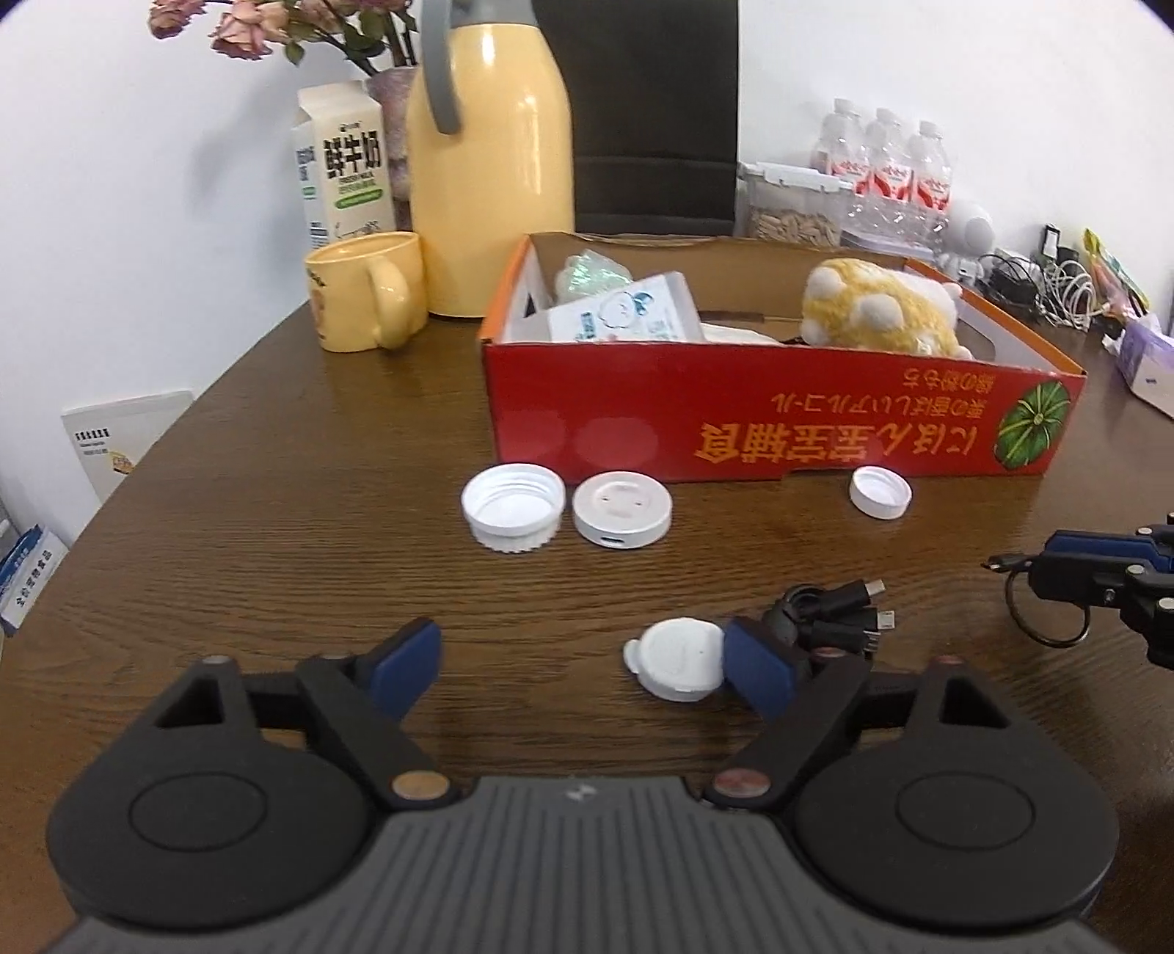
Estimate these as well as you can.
Operator: Relative to the white cap at <679, 659>, which way is the smaller lid at <881, 494> in the photo: right or left?
Robot: right
Operator: Destination is the yellow mug. Moving the smaller lid at <881, 494> there: closer to the camera or farther from the camera?
Robot: farther
Operator: Compared to the smaller lid at <881, 494>, does the yellow flask lie to the left or the right in this wrist-camera image?
Robot: left
